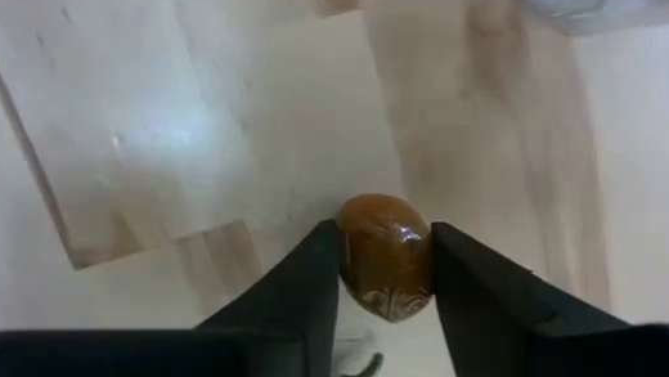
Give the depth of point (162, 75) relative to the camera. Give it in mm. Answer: 102mm.
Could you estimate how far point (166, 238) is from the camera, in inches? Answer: 4.3in.
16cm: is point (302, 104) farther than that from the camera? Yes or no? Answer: No.
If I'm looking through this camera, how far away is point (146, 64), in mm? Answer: 101mm.
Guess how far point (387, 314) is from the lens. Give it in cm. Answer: 10.3cm.
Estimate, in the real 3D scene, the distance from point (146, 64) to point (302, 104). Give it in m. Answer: 0.039m.
